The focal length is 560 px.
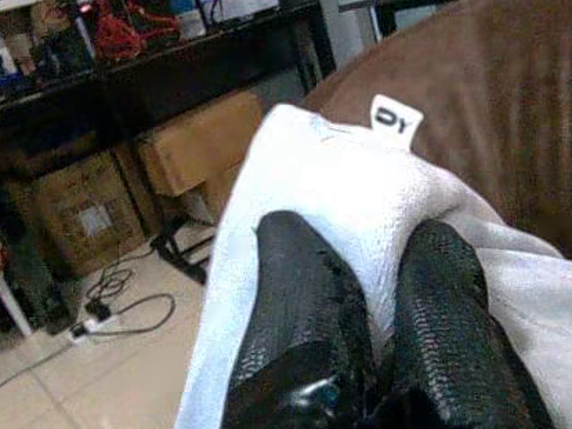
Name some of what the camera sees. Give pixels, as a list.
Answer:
- small white tag (395,117)

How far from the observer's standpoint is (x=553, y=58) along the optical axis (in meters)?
0.60

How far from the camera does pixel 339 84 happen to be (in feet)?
2.29

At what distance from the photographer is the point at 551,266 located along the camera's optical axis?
0.354ft

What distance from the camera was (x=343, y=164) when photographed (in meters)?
0.10

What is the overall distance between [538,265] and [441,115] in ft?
1.94

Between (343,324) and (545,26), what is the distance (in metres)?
0.66

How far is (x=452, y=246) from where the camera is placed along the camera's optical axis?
0.08 metres

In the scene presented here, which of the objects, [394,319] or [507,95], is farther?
[507,95]

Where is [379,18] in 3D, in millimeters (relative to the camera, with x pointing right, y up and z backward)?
(179, 377, -1049)

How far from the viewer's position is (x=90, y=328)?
1596mm

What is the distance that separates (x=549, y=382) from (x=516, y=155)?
0.61 meters

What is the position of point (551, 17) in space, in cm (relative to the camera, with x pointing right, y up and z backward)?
(30.4, 22.5, -61.1)

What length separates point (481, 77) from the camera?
25.68 inches

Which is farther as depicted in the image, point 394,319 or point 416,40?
point 416,40

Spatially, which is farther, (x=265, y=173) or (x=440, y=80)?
(x=440, y=80)

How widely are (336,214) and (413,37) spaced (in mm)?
668

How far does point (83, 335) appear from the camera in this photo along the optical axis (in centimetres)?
160.4
